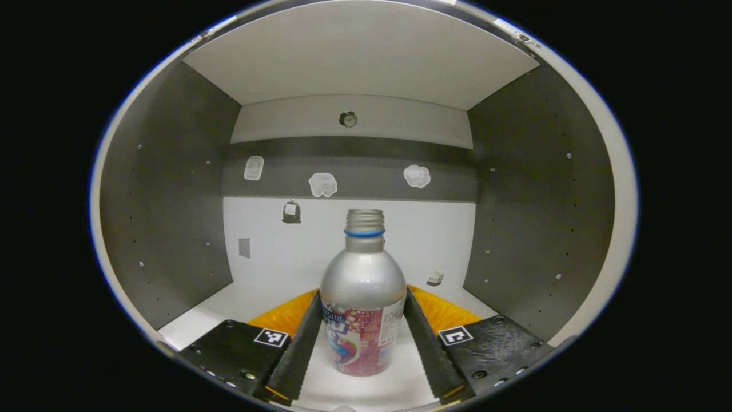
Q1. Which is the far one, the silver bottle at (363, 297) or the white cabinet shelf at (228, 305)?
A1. The white cabinet shelf lies farther out.

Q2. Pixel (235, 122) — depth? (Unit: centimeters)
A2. 24.9 centimeters, roughly.

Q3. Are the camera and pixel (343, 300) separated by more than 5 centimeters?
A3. yes

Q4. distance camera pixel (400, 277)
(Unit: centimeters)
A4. Around 10.9 centimeters.

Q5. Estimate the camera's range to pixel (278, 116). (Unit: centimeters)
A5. The depth is 25.2 centimeters.

